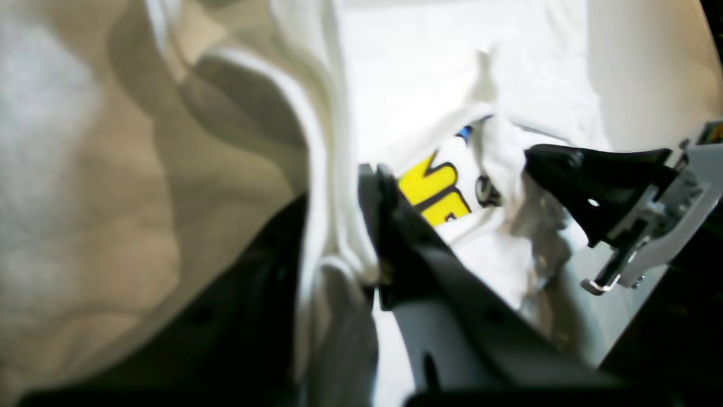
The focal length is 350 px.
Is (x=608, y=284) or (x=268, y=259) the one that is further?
(x=608, y=284)

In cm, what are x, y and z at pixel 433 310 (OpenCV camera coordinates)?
(1.5, 2.2, 7.3)

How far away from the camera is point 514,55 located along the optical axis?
0.30m

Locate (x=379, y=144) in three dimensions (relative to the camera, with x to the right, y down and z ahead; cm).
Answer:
(1.1, -3.7, 21.5)

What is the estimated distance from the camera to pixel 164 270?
13.8 cm

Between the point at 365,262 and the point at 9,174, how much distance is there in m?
0.13

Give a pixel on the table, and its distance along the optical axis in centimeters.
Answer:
(651, 64), 50.4 centimeters

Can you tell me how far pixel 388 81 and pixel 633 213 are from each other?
7.49 inches

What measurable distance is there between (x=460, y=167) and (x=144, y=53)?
0.20 metres

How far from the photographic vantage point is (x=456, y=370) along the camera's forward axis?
65 mm

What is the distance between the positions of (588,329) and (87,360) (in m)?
0.37

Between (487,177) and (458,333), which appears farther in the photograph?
(487,177)

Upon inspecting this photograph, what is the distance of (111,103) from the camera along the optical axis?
134 millimetres

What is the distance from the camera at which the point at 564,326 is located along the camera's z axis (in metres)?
0.30

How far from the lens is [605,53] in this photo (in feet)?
1.38

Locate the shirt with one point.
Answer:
[320, 161]

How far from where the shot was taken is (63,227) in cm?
12.8

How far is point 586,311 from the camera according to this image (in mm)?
323
